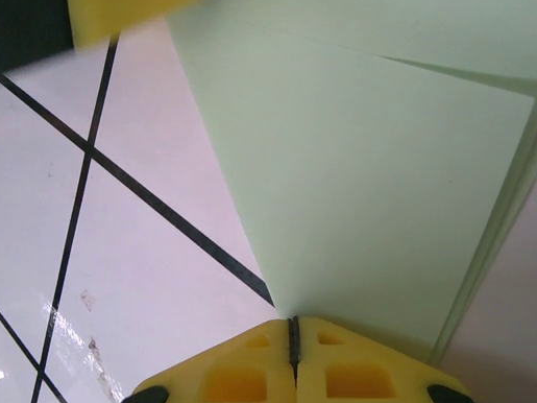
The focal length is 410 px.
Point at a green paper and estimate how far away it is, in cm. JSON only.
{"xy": [365, 163], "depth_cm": 8.1}
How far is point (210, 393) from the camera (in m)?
0.069
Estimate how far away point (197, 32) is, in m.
0.102
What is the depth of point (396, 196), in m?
0.079
